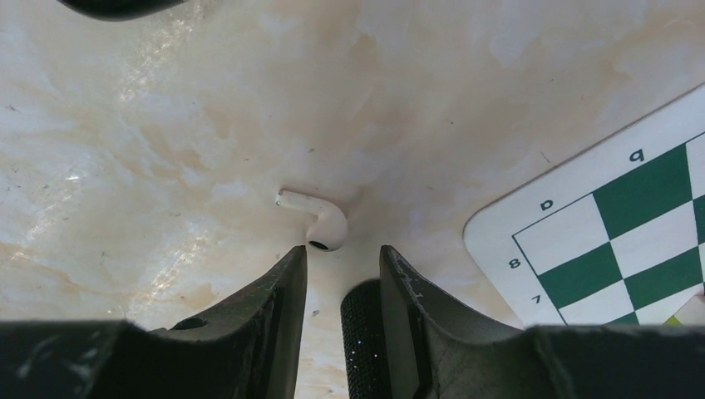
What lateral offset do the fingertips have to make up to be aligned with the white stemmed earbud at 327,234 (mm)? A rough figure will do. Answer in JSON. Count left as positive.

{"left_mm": 7}

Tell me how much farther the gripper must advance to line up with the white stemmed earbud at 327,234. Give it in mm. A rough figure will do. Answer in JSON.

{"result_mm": 7}

